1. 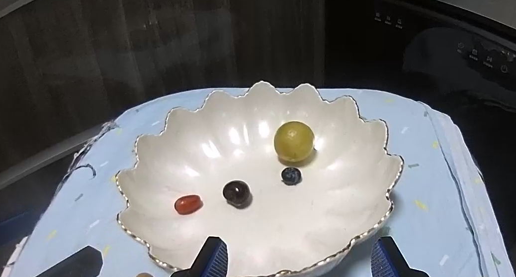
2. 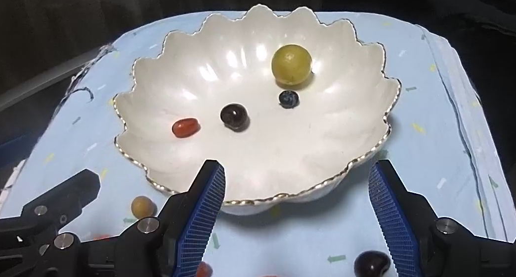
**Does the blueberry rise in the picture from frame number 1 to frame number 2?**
Yes.

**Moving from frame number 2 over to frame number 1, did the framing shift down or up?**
Up.

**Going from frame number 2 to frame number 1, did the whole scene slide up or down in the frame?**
Down.

